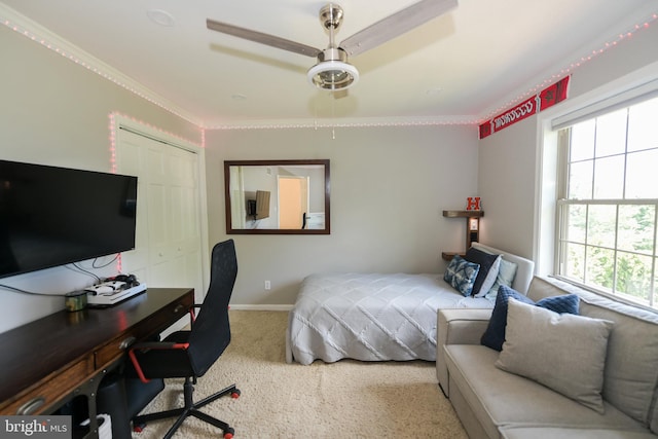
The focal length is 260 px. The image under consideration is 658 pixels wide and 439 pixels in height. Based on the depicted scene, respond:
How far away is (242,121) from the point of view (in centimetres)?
333

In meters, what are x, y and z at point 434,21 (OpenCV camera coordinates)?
(0.64, -1.21, 1.58)

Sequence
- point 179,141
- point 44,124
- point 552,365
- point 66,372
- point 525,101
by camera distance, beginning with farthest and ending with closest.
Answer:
1. point 179,141
2. point 525,101
3. point 44,124
4. point 552,365
5. point 66,372

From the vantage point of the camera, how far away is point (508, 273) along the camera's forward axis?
2.36 meters

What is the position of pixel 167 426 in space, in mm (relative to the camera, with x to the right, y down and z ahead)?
(-1040, 1327, 1666)

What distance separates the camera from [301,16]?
1504mm

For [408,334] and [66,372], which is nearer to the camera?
[66,372]

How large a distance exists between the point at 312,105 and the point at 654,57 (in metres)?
2.48

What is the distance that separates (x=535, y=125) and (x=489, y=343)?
1.93 meters

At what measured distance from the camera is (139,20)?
5.02 feet

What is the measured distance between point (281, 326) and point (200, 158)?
2321 mm

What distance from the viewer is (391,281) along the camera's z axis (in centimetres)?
286

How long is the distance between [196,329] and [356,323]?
131 cm

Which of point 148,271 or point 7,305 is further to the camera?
point 148,271

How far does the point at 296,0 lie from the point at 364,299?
220 cm

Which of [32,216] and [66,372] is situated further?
[32,216]

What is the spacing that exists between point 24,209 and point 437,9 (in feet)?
7.18

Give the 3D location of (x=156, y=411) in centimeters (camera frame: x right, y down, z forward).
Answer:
(-120, 134, 181)

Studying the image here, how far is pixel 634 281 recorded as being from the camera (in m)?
1.67

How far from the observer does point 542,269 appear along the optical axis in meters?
2.28

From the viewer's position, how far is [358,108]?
2959mm

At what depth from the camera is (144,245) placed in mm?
2414

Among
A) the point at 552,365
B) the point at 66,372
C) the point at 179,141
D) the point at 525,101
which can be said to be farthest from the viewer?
the point at 179,141
